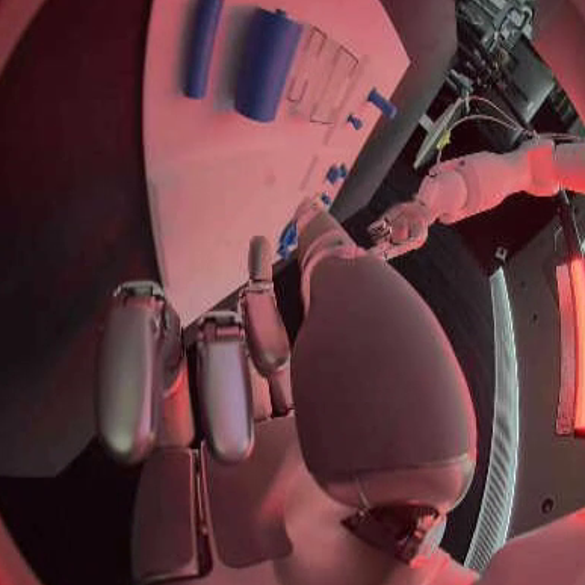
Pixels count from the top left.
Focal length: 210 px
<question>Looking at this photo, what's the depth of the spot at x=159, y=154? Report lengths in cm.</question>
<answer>about 11.2 cm</answer>
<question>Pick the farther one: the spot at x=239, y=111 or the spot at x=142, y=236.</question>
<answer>the spot at x=142, y=236</answer>
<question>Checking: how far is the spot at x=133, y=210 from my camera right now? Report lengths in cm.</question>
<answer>about 12.4 cm</answer>
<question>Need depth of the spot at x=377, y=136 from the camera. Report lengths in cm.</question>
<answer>about 37.9 cm</answer>
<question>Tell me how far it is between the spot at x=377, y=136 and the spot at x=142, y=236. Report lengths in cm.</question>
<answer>about 46.0 cm</answer>
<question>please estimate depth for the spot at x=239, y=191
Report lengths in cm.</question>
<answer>about 20.6 cm</answer>
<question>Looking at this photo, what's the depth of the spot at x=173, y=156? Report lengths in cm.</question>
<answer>about 12.1 cm</answer>
